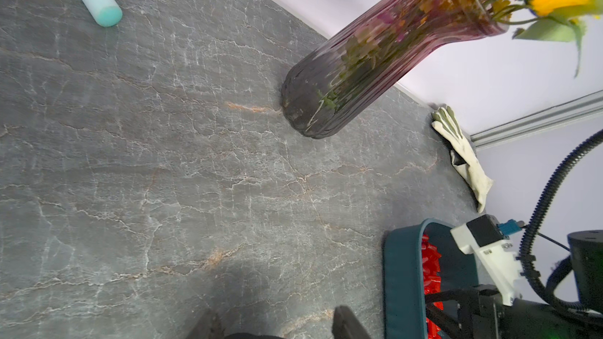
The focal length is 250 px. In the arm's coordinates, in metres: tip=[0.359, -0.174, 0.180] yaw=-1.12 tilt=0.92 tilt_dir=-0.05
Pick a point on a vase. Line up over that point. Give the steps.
Vase: pixel (430, 13)
Spot straight below the gripper: (179, 290)
Offset right in the picture: about 0.128 m
Offset up in the picture: about 0.199 m
Picture right, in the arm's axes = (cos(yaw), sin(yaw)) = (cos(-1.12), sin(-1.12)) = (0.436, -0.900)
Picture up, in the arm's axes = (-sin(yaw), cos(yaw)) = (0.900, 0.436)
Move = offset right * picture right + offset up * picture up = 0.128 * (0.436, -0.900) + 0.199 * (0.900, 0.436) = (0.235, -0.028) m
New position = tip + move = (0.359, -0.174) + (0.235, -0.028) = (0.594, -0.202) m
Distance to move = sqrt(0.235^2 + (-0.028)^2) = 0.237 m
Lined up to begin with (within 0.02 m)? 0.237 >= 0.02, so no
